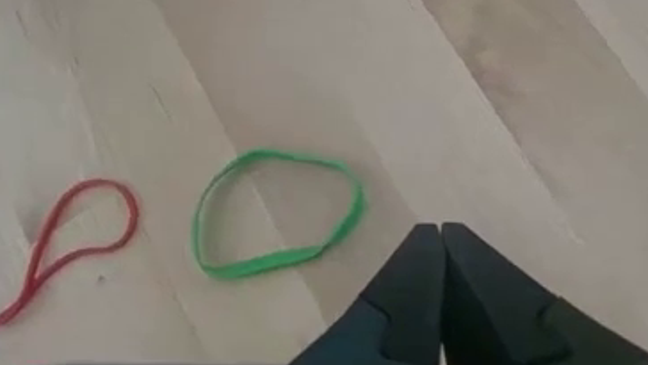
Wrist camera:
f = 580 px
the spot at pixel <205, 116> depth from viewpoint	9.4 inches
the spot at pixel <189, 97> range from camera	9.5 inches
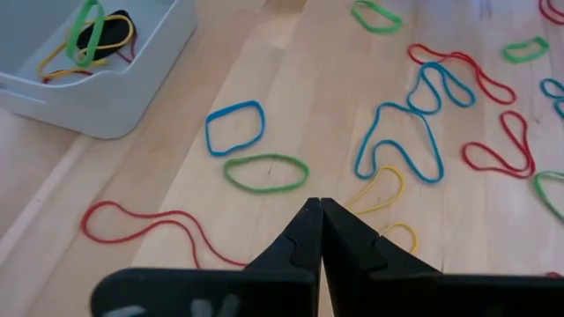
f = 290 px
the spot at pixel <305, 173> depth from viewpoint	10.2 inches
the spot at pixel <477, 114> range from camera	12.4 inches
